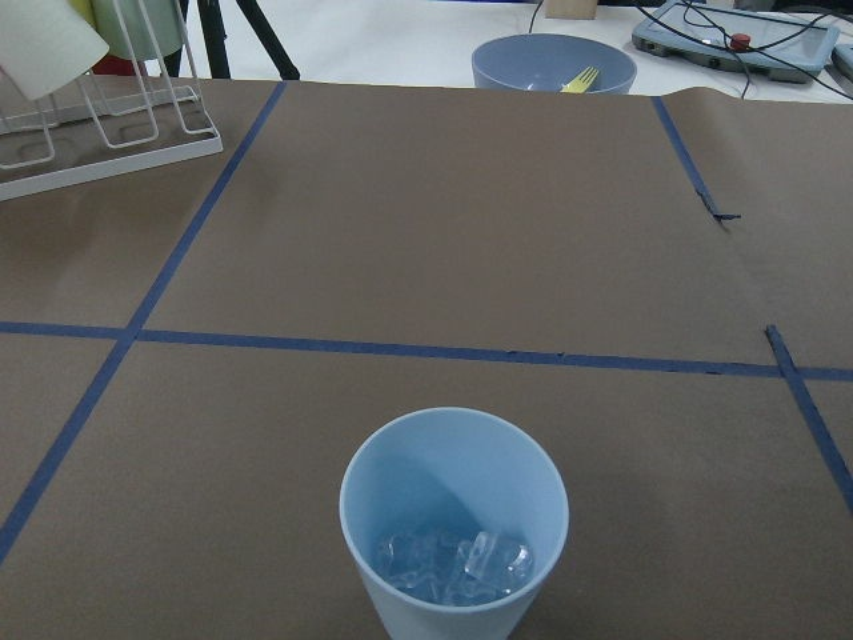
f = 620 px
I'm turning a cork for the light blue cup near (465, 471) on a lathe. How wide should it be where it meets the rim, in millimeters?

73

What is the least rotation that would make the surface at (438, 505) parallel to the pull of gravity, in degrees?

19

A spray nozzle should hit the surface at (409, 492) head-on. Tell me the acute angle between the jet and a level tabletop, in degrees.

13

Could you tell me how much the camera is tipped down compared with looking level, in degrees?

43

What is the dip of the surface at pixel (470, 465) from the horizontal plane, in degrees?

78

